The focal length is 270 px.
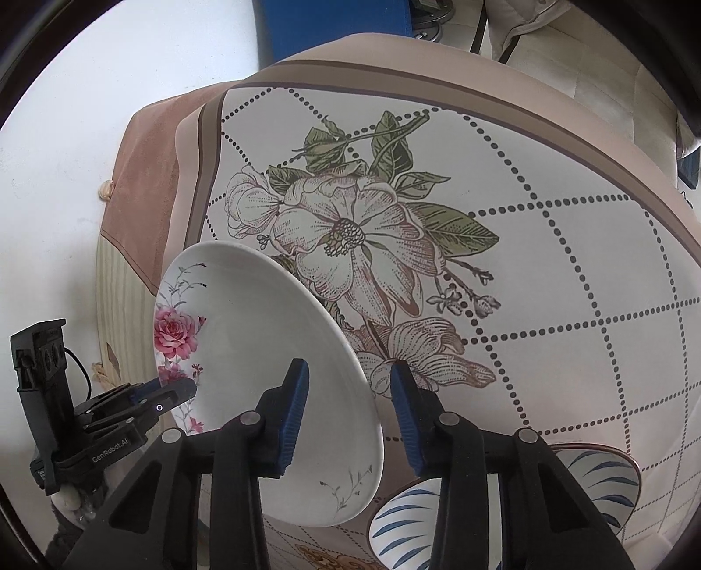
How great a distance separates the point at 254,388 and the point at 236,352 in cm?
2.9

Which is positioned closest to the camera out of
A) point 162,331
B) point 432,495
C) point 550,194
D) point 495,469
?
point 495,469

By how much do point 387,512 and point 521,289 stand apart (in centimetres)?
14.4

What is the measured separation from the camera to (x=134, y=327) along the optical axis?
0.287m

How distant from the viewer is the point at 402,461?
0.139m

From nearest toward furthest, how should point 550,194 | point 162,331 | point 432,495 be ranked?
point 550,194 < point 432,495 < point 162,331

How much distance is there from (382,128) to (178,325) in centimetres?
20.3

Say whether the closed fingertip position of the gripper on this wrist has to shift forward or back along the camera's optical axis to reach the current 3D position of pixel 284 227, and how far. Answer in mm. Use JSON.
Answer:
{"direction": "forward", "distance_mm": 23}

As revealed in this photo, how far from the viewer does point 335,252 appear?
140 millimetres

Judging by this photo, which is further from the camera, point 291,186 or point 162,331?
point 162,331

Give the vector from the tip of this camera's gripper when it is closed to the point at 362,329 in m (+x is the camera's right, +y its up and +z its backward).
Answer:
(0.006, 0.020, -0.010)

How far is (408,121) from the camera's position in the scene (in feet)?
0.369

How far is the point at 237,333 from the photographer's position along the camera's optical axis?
0.176 metres

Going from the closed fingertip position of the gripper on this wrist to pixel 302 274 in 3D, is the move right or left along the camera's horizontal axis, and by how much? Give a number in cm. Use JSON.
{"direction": "left", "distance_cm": 2.7}

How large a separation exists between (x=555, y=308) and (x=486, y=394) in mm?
54

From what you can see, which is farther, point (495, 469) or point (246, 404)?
point (246, 404)

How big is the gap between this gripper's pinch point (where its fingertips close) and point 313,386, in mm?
36

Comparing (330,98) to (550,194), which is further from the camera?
(330,98)

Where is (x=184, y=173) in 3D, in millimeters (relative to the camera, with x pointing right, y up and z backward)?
(-145, 109, -188)

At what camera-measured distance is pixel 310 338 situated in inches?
5.70

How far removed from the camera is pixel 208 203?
0.596ft

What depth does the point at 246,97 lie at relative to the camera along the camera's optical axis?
139mm

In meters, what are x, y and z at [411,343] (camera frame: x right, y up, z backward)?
(0.031, -0.023, -0.128)

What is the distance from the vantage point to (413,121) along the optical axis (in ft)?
0.366

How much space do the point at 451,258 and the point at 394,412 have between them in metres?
0.086

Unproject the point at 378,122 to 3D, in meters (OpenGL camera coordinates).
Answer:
(0.016, 0.091, -0.119)

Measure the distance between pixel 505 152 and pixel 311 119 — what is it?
0.360 feet
